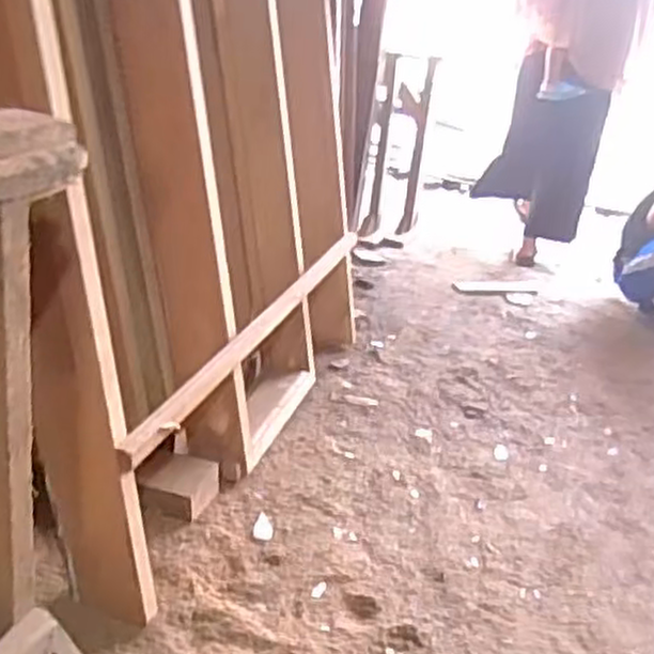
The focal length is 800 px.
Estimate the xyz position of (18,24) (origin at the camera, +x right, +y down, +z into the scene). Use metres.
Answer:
(-0.344, -0.333, 0.888)

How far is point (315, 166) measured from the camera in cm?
208.1

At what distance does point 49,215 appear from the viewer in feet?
3.27

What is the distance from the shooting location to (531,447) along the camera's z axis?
2.00m

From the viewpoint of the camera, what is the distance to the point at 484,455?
1.91m

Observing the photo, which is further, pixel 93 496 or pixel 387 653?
pixel 387 653

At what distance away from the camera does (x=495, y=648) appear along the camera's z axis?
1.31 m

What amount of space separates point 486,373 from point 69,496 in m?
1.48

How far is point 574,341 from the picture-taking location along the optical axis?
2.67 m

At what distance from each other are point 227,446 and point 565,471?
0.84 meters

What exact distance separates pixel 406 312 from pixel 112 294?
1.49 m

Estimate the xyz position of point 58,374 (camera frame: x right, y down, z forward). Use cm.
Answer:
(-36.8, 6.7, 106.1)

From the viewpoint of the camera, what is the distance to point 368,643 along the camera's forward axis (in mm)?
1276

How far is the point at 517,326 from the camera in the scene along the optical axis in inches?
107.71

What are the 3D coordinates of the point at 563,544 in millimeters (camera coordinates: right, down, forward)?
(476, 447, 1637)

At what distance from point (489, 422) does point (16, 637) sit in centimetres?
143.2

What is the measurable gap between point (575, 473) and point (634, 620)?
519 millimetres

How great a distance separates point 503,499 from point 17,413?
1.21m

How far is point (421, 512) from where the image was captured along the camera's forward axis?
5.418 ft

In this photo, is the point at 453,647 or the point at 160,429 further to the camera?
the point at 453,647

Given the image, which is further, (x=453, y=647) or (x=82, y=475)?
(x=453, y=647)
